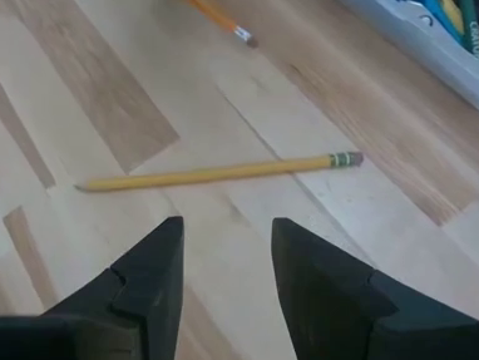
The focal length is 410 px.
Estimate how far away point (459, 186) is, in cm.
24.7
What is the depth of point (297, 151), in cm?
27.1
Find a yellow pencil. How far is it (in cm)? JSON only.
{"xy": [344, 159], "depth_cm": 26.0}
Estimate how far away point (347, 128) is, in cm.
27.2
